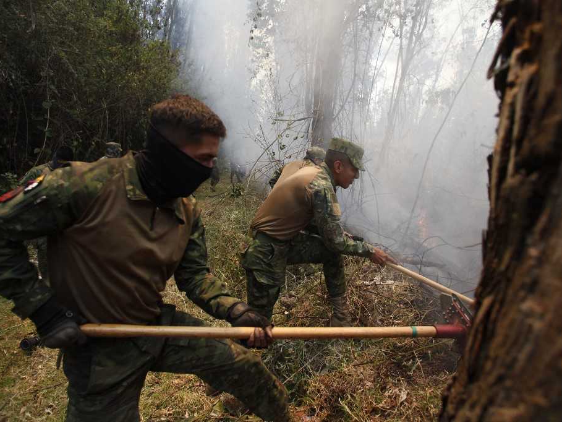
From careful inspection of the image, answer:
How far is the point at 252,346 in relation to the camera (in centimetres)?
199

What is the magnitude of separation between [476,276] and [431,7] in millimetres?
7839

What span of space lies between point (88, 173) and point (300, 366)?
2481 millimetres

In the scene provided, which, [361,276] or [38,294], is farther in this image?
[361,276]

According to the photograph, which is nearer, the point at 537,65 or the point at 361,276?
the point at 537,65

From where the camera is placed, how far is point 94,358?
1761 mm

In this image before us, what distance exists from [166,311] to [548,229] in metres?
1.99

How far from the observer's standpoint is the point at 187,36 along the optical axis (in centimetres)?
2149

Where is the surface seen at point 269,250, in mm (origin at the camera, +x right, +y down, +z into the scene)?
(-112, 401, 3295)

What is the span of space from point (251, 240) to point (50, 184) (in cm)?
206

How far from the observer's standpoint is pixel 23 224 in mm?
1547

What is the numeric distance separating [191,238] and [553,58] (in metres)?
1.92

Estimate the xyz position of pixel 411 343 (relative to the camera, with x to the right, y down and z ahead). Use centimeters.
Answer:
(127, 129, 321)

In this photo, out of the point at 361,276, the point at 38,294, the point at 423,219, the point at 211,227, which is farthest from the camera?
the point at 423,219

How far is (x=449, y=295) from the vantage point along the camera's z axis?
2522mm

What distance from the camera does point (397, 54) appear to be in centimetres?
1164

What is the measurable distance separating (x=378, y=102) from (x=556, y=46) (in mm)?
16196

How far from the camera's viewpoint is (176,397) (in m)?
2.89

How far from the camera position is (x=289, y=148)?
6.90m

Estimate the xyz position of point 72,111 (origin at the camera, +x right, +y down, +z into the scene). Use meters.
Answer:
(-4.27, -2.04, 6.64)

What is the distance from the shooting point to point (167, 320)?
6.65ft

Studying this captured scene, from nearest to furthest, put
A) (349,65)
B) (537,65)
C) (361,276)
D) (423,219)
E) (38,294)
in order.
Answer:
(537,65) < (38,294) < (361,276) < (349,65) < (423,219)

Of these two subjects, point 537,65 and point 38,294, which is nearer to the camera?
point 537,65
